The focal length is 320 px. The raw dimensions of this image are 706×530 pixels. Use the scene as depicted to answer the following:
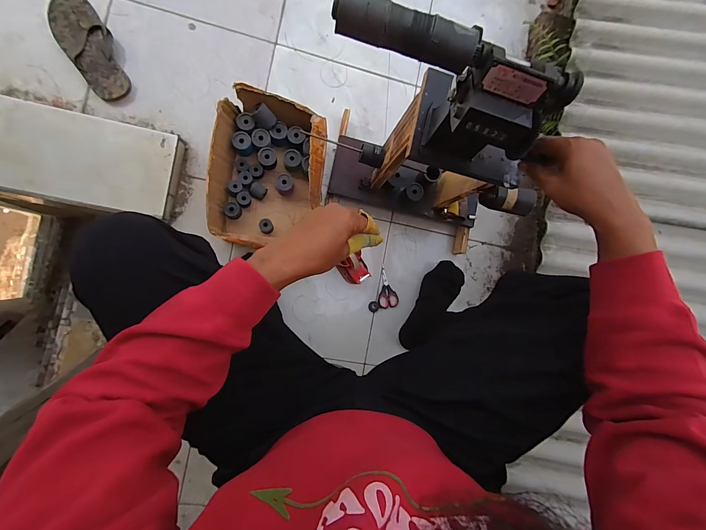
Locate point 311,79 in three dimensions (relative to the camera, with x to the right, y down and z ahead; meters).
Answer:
(-0.114, -0.505, 0.871)

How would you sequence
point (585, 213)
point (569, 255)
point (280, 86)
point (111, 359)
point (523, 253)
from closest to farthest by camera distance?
point (111, 359), point (585, 213), point (569, 255), point (280, 86), point (523, 253)

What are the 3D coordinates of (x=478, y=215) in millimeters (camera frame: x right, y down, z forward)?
(369, -145, 943)

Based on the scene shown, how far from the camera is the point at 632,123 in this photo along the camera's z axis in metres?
0.802

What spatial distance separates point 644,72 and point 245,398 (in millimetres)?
1164

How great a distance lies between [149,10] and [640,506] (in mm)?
1246

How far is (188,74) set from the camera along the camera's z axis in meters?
0.816

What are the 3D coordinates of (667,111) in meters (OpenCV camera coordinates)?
(0.766, -0.372, 0.779)

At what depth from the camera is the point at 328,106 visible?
34.52 inches

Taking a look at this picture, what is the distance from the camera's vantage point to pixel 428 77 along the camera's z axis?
507mm

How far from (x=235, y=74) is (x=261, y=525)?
94.3cm

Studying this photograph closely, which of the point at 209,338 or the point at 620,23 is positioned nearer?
the point at 209,338

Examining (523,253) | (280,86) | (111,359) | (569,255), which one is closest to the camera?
(111,359)

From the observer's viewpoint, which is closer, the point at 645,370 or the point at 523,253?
the point at 645,370

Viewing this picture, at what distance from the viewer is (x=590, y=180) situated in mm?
383

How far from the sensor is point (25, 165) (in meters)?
0.708

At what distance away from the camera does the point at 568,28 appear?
891 mm

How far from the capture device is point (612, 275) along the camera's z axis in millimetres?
374

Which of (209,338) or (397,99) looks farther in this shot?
(397,99)

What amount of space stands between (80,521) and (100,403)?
0.116 m

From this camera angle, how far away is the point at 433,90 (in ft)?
1.671

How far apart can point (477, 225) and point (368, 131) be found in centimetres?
41.4

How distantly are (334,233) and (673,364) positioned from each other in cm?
39.0
